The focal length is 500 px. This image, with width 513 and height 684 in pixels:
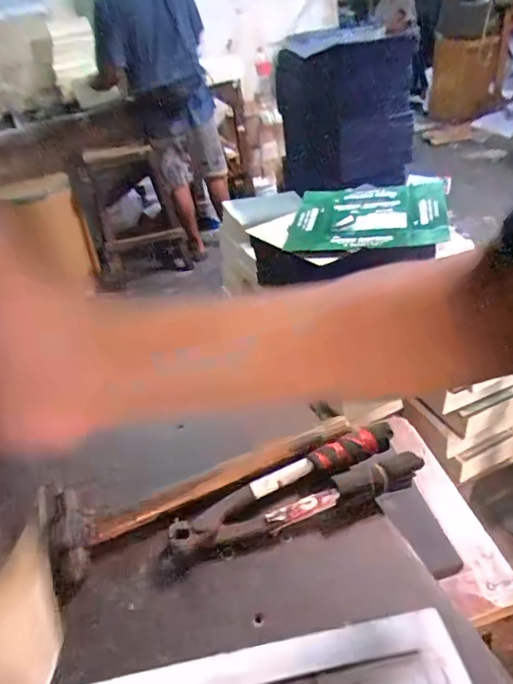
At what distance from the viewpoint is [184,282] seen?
2732 millimetres

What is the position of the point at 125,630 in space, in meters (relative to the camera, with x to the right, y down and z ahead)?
(-0.096, 0.210, 0.361)

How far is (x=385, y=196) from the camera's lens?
40.92 inches

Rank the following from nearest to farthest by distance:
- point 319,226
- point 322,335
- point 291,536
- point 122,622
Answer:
point 322,335 < point 122,622 < point 291,536 < point 319,226

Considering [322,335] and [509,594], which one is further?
[509,594]

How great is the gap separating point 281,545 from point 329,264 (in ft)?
1.89

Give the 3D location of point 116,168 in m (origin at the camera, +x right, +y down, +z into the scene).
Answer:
(-0.767, -0.951, 2.716)

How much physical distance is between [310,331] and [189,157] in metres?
2.69

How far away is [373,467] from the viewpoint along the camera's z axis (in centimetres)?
42.0

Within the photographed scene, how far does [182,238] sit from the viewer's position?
2.89 m

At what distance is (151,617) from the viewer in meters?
0.37

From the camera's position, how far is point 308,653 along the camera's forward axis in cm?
30.9

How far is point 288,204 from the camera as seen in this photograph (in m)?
1.44

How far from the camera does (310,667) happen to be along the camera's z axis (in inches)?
11.83

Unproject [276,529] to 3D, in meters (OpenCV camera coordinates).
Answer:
(0.016, 0.150, 0.398)

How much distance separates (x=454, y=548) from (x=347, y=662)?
1.124ft

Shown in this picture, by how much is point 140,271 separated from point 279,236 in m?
1.80

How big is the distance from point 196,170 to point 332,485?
103.01 inches

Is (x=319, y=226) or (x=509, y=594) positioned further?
(x=319, y=226)

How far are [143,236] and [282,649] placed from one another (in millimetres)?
2561

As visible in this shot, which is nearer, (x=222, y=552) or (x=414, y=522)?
(x=222, y=552)

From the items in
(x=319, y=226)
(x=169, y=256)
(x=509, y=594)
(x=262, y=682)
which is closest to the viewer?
(x=262, y=682)

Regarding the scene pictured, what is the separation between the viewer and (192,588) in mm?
381
